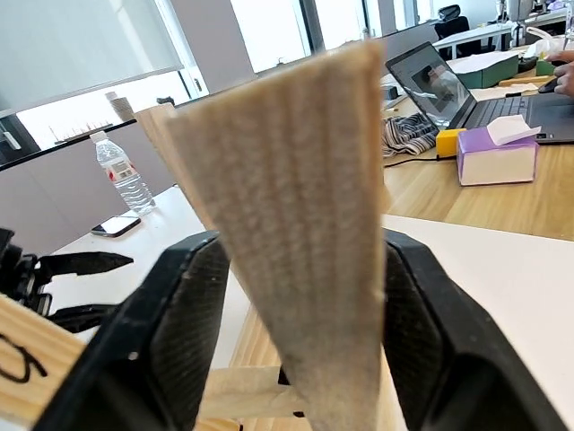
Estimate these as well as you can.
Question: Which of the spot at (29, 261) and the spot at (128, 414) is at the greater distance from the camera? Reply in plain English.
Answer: The spot at (29, 261) sits farther back.

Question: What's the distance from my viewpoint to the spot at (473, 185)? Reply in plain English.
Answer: 41.1 centimeters.

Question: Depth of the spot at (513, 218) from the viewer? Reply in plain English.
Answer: Depth: 32.9 centimeters.

